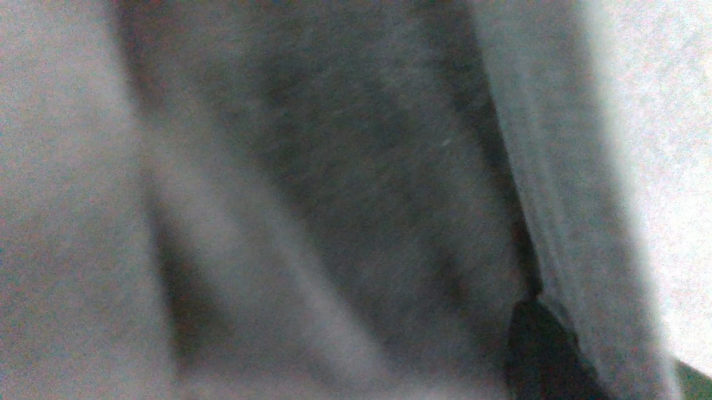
[request] Is it more than 0.25 m from the camera to the spot at pixel (453, 87)?
(A) No
(B) Yes
[reply] (A)
[request] How far away from the viewer does the spot at pixel (413, 310) sit?
(A) 0.11 m
(B) 0.23 m
(C) 0.46 m
(D) 0.06 m
[reply] (A)
[request] How far off is the spot at pixel (458, 318) from whoever took this picture?
(A) 0.05 m
(B) 0.02 m
(C) 0.11 m
[reply] (C)
[request] How far is the spot at pixel (483, 128) from where the picture was taken?
(A) 0.12 m
(B) 0.06 m
[reply] (A)
[request] Tell me how far into the scene the spot at pixel (476, 249) sits, measured from the camera.
(A) 0.12 m
(B) 0.05 m
[reply] (A)
[request] How far is the spot at pixel (469, 259) from me, looking through this camera?
(A) 0.12 m
(B) 0.05 m
[reply] (A)
